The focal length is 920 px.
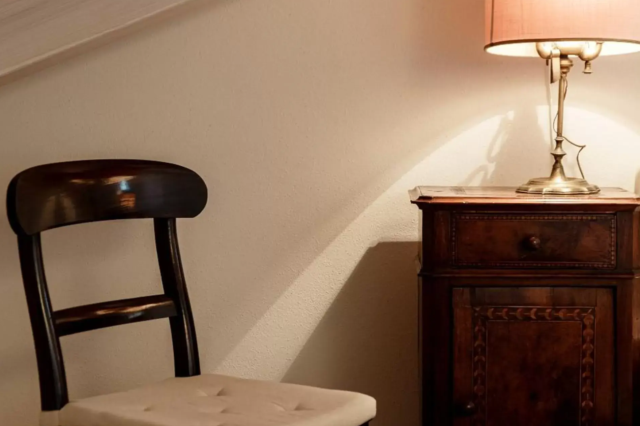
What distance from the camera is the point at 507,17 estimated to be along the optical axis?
1821 mm

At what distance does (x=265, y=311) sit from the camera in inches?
86.3

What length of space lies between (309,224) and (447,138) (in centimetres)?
39

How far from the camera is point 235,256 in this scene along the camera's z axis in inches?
86.0

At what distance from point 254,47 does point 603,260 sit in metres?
0.94

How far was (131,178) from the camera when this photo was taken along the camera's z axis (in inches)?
70.7

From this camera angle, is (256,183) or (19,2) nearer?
(19,2)

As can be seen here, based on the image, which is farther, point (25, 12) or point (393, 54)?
point (393, 54)

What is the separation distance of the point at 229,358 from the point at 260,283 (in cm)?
19

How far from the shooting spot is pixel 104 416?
151cm

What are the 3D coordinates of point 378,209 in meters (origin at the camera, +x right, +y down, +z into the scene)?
(0.14, -0.01, 2.17)

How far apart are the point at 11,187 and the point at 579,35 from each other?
3.55 feet

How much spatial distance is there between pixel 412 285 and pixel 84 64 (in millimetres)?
927

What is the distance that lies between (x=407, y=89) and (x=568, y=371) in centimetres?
77

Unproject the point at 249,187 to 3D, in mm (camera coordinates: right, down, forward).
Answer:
(-167, -61, 2173)

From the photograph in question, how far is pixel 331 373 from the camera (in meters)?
2.20

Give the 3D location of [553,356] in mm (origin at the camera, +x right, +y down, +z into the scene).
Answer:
(452, 278, 1765)

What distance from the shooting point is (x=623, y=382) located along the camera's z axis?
1764 mm

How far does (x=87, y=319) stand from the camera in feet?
5.58

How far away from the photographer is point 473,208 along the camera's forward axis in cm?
175

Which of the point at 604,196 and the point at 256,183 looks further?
the point at 256,183
